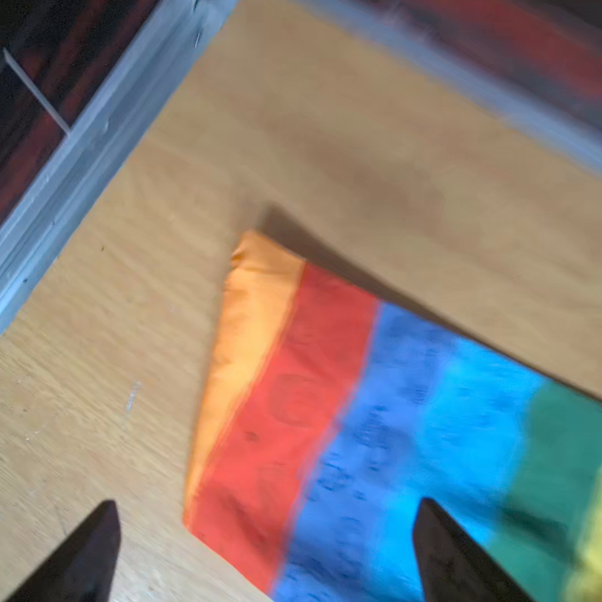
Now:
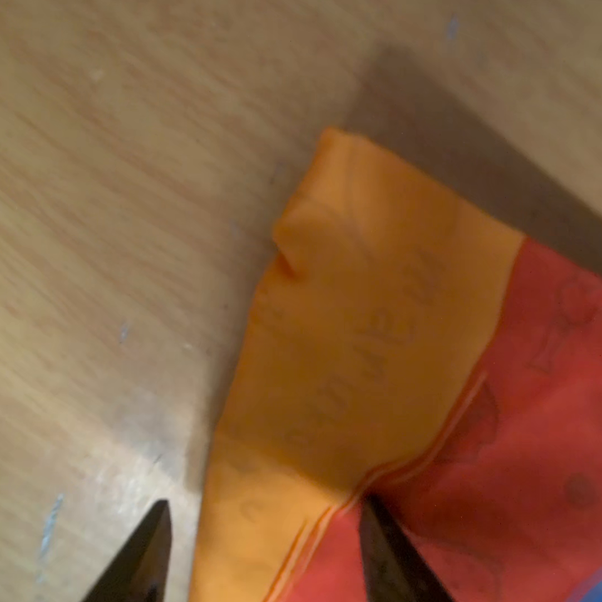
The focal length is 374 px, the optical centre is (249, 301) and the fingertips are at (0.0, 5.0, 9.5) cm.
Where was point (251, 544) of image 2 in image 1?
[217, 400]
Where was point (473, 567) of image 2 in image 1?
[304, 386]
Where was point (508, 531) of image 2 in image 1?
[316, 370]
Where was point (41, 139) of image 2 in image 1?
[149, 238]
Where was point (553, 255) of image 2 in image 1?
[317, 266]
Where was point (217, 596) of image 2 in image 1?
[204, 428]
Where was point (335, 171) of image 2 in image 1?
[246, 240]
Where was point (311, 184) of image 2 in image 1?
[240, 243]
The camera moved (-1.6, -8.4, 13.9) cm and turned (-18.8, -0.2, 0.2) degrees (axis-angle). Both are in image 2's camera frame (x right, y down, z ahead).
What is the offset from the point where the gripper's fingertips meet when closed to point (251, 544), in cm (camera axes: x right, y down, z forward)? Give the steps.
Match in image 1: (217, 400)
Lens distortion: small
With the camera's turn undone = (217, 400) rotated by (18.8, 0.2, -0.2) degrees = (219, 275)
Shift in y = 275 − 544 = -269 px
Pixels from centre = 275 − 301 = -26 px
Depth = (focal length × move down − pixels from centre × move ahead) ÷ shift = (374 × (-8.4) − (-26) × 13.9) ÷ (-269) = (-3141.6 − (-361.4)) ÷ (-269) = -2780.2 ÷ (-269) = 10.3 cm
Right of the camera ≈ 0.1 cm
Down from the camera ≈ 6.3 cm
From the fingertips = (right, down, depth) − fingertips = (0.1, 6.3, 10.3) − (0.0, 5.0, 9.5) = (0.1, 1.3, 0.8) cm
Would closing now pinch that exact spot? maybe
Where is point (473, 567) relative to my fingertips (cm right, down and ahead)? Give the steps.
Match in image 1: (304, 386)
Lens distortion: small
With the camera's turn undone = (304, 386) rotated by (18.8, 0.2, -0.2) degrees = (304, 262)
Shift in y = 262 − 567 = -305 px
Pixels from centre = 262 − 301 = -39 px
Depth = (focal length × move down − pixels from centre × move ahead) ÷ shift = (374 × (-8.4) − (-39) × 13.9) ÷ (-305) = (-3141.6 − (-542.1)) ÷ (-305) = -2599.5 ÷ (-305) = 8.5 cm
Right of the camera ≈ 5.1 cm
Down from the camera ≈ 5.7 cm
From the fingertips = (right, down, depth) − fingertips = (5.1, 5.7, 8.5) − (0.0, 5.0, 9.5) = (5.1, 0.7, -1.0) cm
Would closing now pinch that exact spot? no
